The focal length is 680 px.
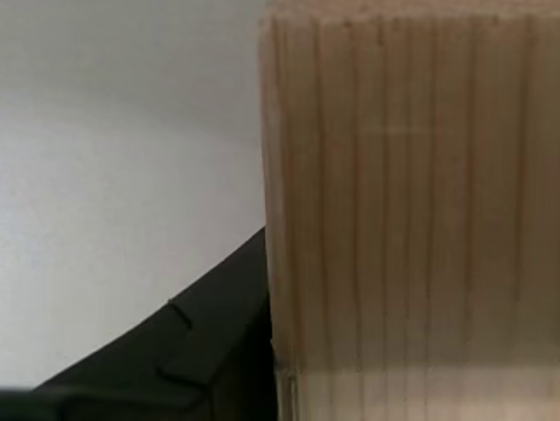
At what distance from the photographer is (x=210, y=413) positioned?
6.1cm

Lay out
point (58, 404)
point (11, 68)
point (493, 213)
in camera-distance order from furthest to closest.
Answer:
point (11, 68) → point (493, 213) → point (58, 404)

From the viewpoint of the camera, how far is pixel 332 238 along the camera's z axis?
2.39 inches

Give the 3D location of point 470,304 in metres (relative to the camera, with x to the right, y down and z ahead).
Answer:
(0.018, 0.009, 0.063)

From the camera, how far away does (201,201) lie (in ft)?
0.421

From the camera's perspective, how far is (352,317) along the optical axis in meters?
0.064

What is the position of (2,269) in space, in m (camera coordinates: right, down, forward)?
(-0.054, 0.011, 0.141)

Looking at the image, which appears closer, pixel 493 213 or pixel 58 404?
pixel 58 404

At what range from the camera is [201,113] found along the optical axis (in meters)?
0.120

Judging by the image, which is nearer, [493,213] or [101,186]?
[493,213]

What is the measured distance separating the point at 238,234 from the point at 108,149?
28 millimetres

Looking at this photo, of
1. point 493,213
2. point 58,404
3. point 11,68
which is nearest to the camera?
point 58,404

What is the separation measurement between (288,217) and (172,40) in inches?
2.51

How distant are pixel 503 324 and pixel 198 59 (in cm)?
7.2

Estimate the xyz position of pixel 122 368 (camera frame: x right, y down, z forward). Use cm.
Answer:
(-1.4, 1.4, 6.4)

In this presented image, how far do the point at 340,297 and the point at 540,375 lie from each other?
0.022m

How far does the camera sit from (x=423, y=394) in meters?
0.068

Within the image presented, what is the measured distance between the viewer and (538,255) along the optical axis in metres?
0.060

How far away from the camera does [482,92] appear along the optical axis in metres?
0.053

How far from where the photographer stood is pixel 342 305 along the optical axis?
6.4cm

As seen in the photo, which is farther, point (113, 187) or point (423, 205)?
point (113, 187)
